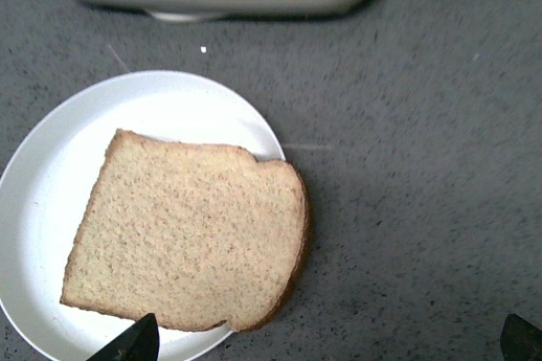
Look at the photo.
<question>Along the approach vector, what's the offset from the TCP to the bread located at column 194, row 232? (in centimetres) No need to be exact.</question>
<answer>Close to 13 cm.</answer>
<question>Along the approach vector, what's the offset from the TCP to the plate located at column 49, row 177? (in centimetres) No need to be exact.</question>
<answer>Close to 18 cm.</answer>
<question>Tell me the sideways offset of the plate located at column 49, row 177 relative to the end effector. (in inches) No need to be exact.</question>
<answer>I'd say 7 in to the left.</answer>
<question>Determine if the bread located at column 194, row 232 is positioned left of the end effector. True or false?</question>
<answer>True</answer>
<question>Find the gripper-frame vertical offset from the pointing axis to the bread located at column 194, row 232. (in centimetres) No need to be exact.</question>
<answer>Move the gripper 5 cm down.</answer>
